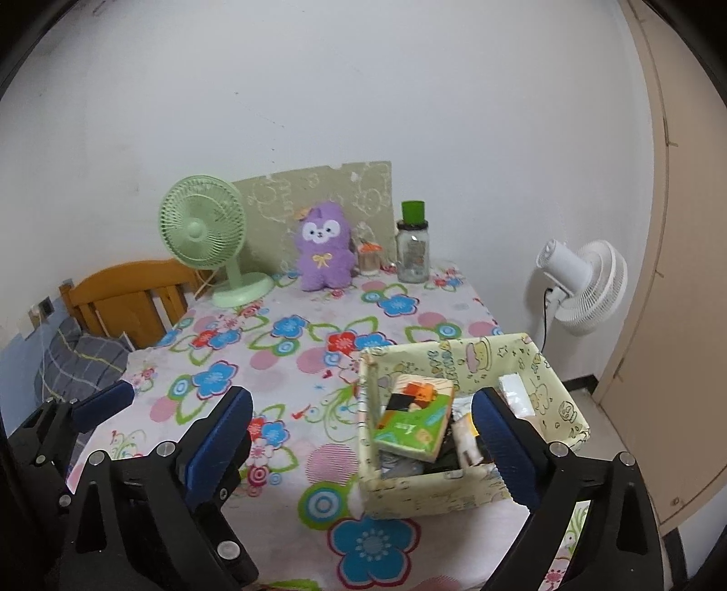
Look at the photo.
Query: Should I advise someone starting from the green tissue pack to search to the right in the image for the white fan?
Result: yes
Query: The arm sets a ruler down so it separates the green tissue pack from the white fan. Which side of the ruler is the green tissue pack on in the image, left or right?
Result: left
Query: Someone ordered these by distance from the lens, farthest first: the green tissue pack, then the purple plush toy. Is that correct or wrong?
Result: wrong
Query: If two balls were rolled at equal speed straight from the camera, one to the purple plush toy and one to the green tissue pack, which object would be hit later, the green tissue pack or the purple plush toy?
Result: the purple plush toy
